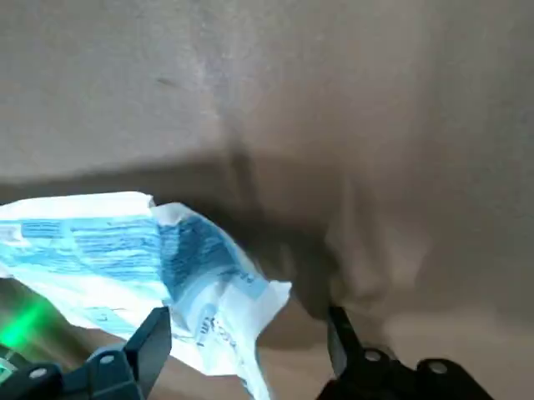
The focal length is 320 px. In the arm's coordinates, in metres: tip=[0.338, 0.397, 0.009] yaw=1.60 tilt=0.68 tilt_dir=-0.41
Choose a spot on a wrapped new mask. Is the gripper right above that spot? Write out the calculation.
Wrapped new mask: at (126, 258)
Spot straight below the gripper: (250, 314)
Error right in the picture ≈ -0.046 m
Error up in the picture ≈ 0.041 m
Picture right, in the arm's axes = (cos(yaw), sin(yaw)) = (cos(1.60), sin(1.60)) = (-0.029, 1.000)
Picture up, in the arm's axes = (-sin(yaw), cos(yaw)) = (-1.000, -0.029)
Move = error right * picture right + error up * picture up = -0.046 * (-0.029, 1.000) + 0.041 * (-1.000, -0.029) = (-0.040, -0.047) m
Target = tip + move = (0.338, 0.397) + (-0.040, -0.047) = (0.298, 0.350) m
Distance to move = sqrt((-0.040)^2 + (-0.047)^2) = 0.062 m
Lined up (within 0.02 m)? 0.062 >= 0.02, so no
